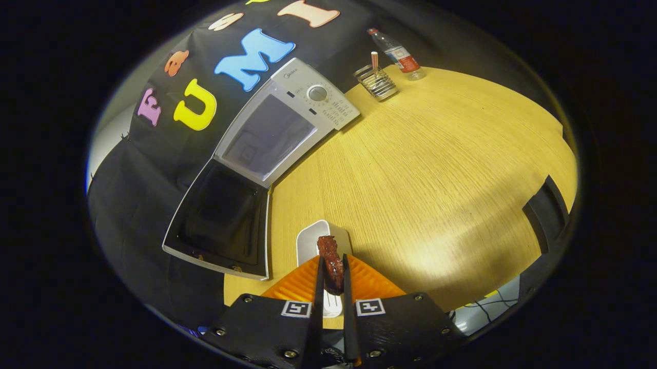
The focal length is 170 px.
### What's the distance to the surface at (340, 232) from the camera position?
roughly 0.216 m

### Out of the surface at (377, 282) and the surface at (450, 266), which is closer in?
the surface at (377, 282)

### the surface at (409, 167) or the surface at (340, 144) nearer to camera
the surface at (409, 167)

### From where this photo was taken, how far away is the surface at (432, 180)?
roughly 0.181 m

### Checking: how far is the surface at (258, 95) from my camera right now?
roughly 0.295 m

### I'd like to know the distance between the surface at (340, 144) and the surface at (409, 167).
roughly 0.191 m

